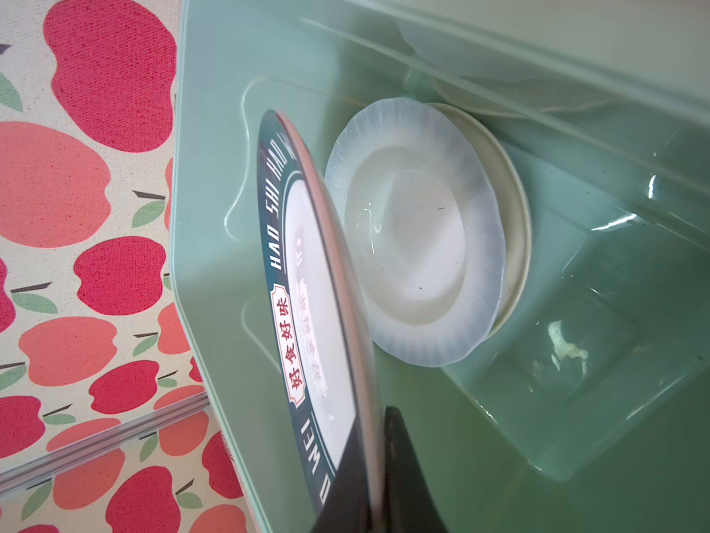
Measured from the camera, the white plate located at (517, 230) is 20.8 centimeters away.
The depth offset of the spot at (116, 425) relative to the spot at (279, 294) is 64.7 centimeters.
Comparing how far the spot at (590, 223) and the spot at (129, 229) are from the camera, the nearer is the spot at (590, 223).
The camera is separated from the spot at (569, 429) by 22.3 centimeters.
The distance between the lens and the spot at (442, 160) is 20.6 centimeters.
The camera is separated from the spot at (290, 445) by 21.8 centimeters.
A string stretched from the spot at (279, 294) to the spot at (569, 429) would measure 24.0 centimeters.
